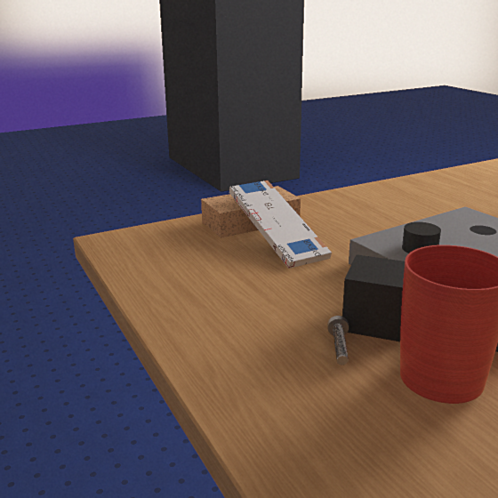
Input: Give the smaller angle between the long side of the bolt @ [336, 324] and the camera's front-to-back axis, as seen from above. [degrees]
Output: 4 deg.
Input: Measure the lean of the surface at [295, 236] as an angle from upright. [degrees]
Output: 74 deg.
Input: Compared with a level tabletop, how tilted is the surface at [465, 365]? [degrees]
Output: 86 deg.
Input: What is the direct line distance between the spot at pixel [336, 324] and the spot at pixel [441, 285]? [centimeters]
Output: 14.0 cm.
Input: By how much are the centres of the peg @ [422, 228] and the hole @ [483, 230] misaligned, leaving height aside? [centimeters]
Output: 10.2 cm.
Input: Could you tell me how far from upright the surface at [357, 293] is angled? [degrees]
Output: 0 deg.
